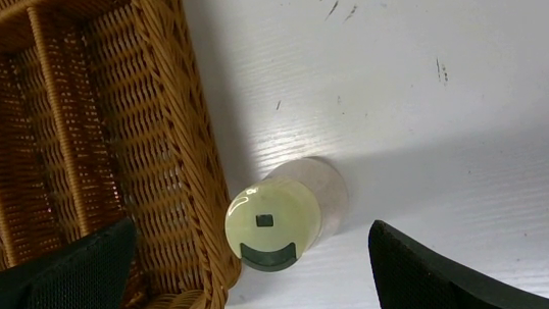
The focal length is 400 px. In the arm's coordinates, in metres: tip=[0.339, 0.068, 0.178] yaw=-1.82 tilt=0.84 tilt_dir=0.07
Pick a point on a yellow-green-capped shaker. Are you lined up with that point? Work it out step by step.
Yellow-green-capped shaker: at (272, 221)
Where the gripper would land if lowered vertically: (294, 205)
Offset right in the picture: about -0.011 m
Offset up in the picture: about -0.009 m
Picture right, in the arm's axes = (cos(yaw), sin(yaw)) = (cos(-1.82), sin(-1.82)) = (-0.247, -0.969)
Picture up, in the arm's axes = (-sin(yaw), cos(yaw)) = (0.969, -0.247)
Move = offset right * picture right + offset up * picture up = -0.011 * (-0.247, -0.969) + (-0.009) * (0.969, -0.247) = (-0.006, 0.013) m
Goal = tip + move = (0.339, 0.068) + (-0.006, 0.013) = (0.333, 0.081) m
Length of the move = sqrt((-0.006)^2 + 0.013^2) = 0.014 m
Lined up (within 0.02 m)? 0.014 < 0.02, so yes
